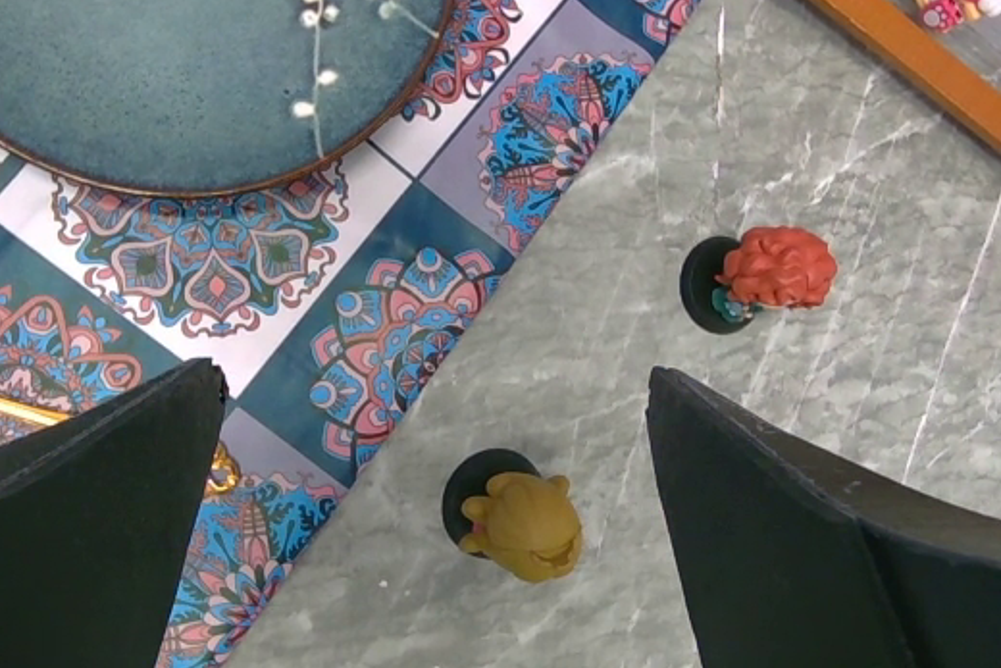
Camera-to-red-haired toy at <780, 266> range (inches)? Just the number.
12.3
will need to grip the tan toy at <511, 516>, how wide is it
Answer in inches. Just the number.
1.5
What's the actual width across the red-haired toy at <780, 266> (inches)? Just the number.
1.3
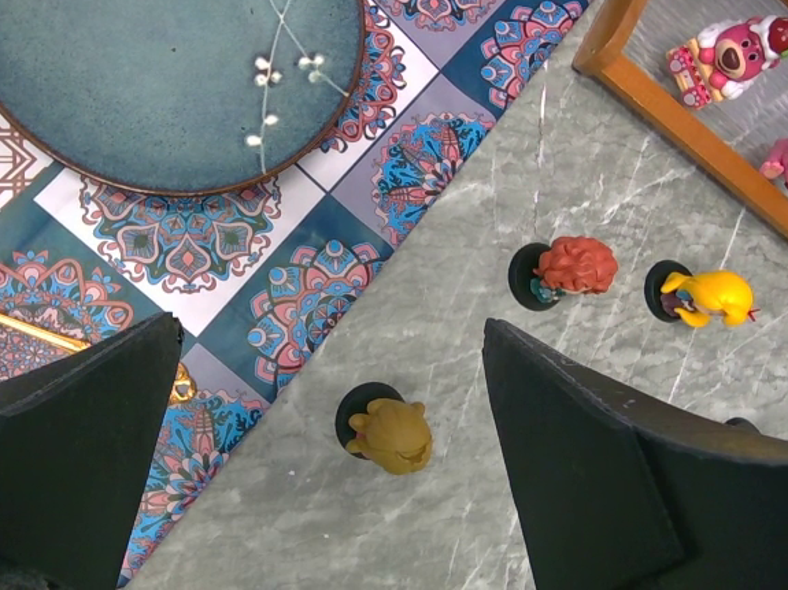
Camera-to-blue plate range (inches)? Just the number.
11.7
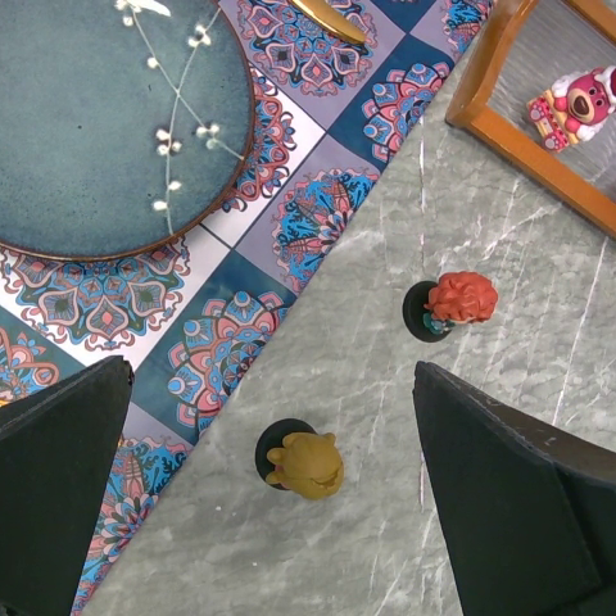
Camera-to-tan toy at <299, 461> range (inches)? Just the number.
11.5
